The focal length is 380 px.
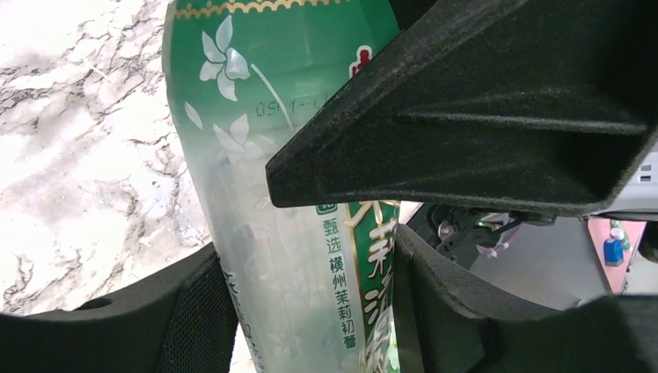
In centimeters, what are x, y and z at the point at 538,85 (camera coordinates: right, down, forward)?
(4.4, -2.1, 7.8)

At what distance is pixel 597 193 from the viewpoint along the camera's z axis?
85 mm

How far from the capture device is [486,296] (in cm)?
7.7

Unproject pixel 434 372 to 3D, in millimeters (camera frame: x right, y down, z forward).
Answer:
(22, 39, 79)

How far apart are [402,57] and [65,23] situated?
307mm

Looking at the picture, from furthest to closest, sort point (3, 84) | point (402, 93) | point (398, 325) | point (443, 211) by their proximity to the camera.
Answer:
point (443, 211), point (3, 84), point (398, 325), point (402, 93)

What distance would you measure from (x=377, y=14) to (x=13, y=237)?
0.952 ft

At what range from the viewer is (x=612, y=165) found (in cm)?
8.0

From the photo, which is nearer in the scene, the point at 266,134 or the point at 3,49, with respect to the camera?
the point at 266,134

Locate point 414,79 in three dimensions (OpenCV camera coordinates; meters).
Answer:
(0.016, -0.020, 0.072)

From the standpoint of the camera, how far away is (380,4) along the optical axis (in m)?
0.09

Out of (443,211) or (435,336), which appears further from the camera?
(443,211)

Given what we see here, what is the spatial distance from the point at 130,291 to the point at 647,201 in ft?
1.45

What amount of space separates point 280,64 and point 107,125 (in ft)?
0.86

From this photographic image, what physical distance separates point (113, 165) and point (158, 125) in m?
0.05

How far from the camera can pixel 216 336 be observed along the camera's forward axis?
10.5 centimetres

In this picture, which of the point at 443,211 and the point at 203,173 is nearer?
the point at 203,173

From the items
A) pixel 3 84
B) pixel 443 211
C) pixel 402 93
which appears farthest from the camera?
pixel 443 211

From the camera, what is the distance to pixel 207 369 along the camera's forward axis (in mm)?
97

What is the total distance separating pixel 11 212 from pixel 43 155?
4.3cm

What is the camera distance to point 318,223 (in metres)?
0.10

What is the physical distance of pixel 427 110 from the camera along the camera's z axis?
78 mm

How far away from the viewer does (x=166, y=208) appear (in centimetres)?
31.3
